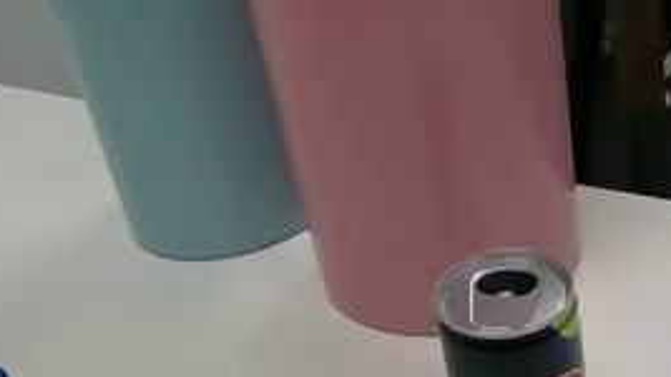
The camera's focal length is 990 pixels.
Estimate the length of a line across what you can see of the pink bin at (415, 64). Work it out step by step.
Physical size ≈ 14.3 cm
Edge pixels: (282, 124), (560, 46)
Apparent size = √((560 − 282)² + (124 − 46)²) = 289 px
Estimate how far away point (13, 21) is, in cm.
180.0
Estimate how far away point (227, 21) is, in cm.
55.6
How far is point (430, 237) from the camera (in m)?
0.481
